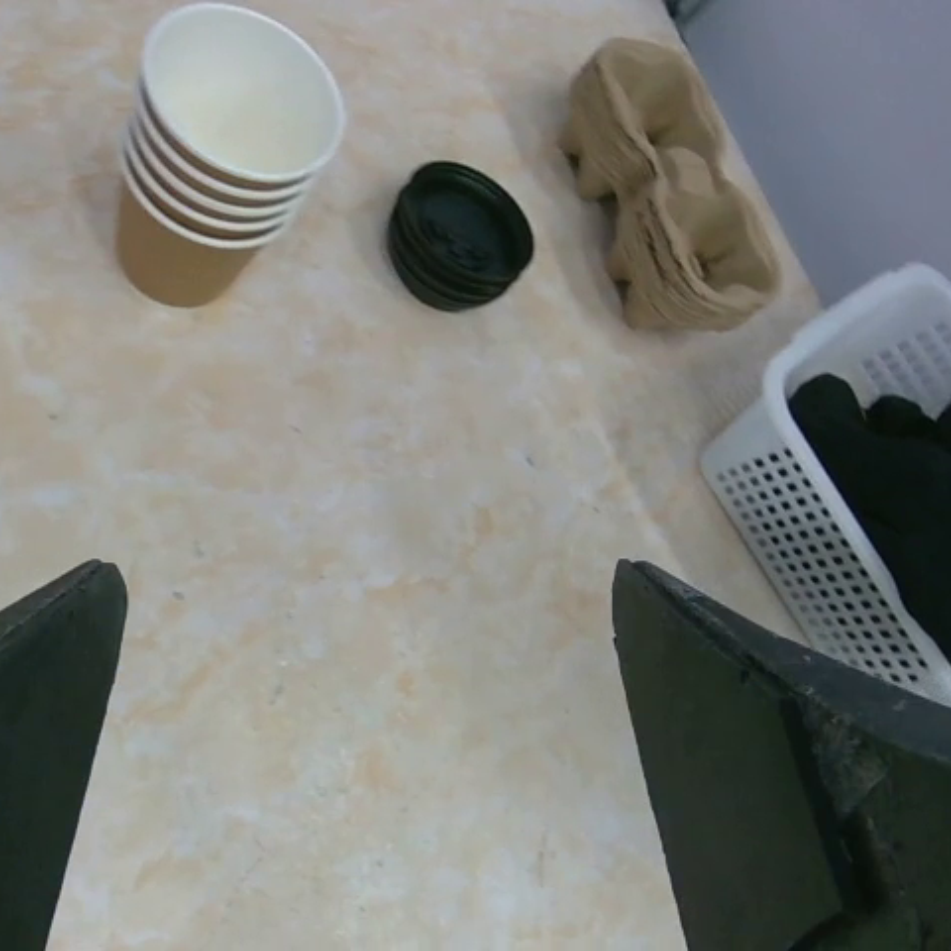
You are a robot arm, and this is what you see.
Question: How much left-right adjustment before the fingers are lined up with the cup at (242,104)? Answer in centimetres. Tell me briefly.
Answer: Measured left/right from the fingertips, the cup at (242,104) sits 5.4 centimeters to the left.

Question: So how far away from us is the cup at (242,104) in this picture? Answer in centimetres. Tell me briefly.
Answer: The distance from the camera to the cup at (242,104) is 37.6 centimeters.

